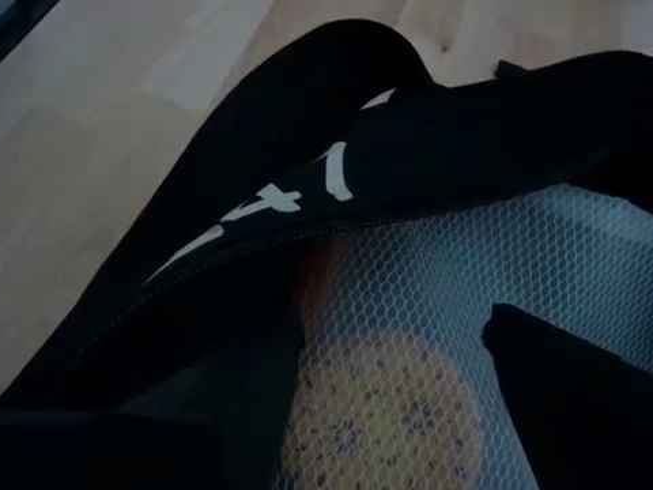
Q1. What is the distance between the spot at pixel (446,40) and the spot at pixel (48,336), measured point to point (inches)? Leave out the unit.
A1. 12.1

Q2. What is the distance between the spot at pixel (457,57) and the spot at pixel (14,263), measured point to point (inches)? Leave out the unit.
A2. 11.7

Q3. What is the distance between the spot at pixel (128,177) and the spot at pixel (36,351), measured point to point (inches)? Leave out the unit.
A3. 3.8

Q4. Farther one, the spot at pixel (446,40) or the spot at pixel (596,357)?
A4. spot at pixel (446,40)

